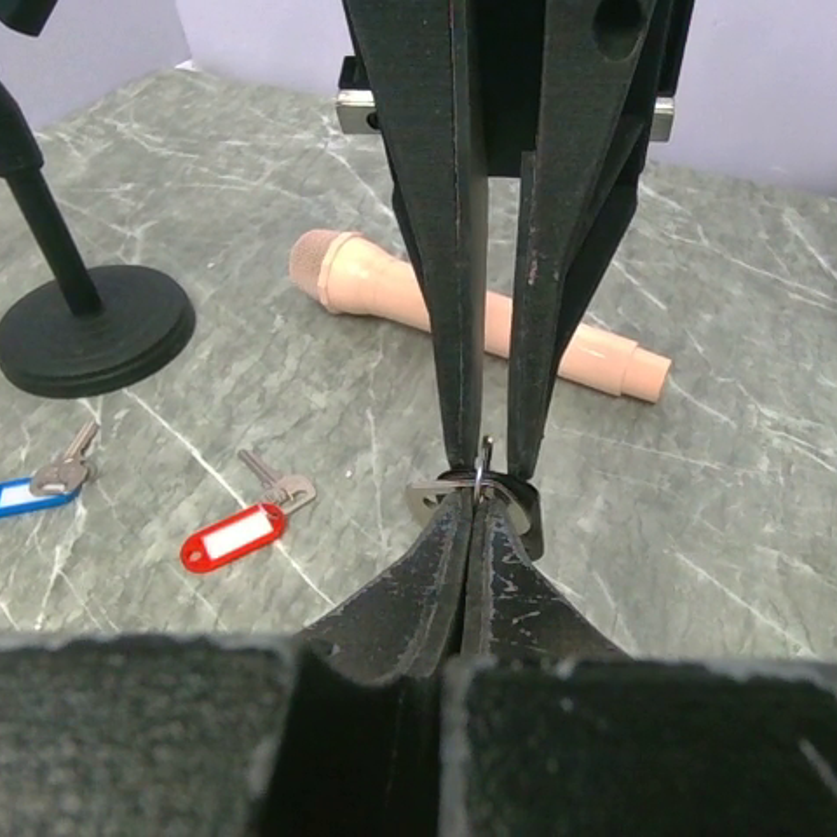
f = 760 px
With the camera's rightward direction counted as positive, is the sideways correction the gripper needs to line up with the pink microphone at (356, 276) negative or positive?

negative

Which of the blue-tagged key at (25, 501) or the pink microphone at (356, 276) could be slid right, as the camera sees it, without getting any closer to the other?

the pink microphone

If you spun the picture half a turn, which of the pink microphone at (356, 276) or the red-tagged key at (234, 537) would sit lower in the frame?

the pink microphone

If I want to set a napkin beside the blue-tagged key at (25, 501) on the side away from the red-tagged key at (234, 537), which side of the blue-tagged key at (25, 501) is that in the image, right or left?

left

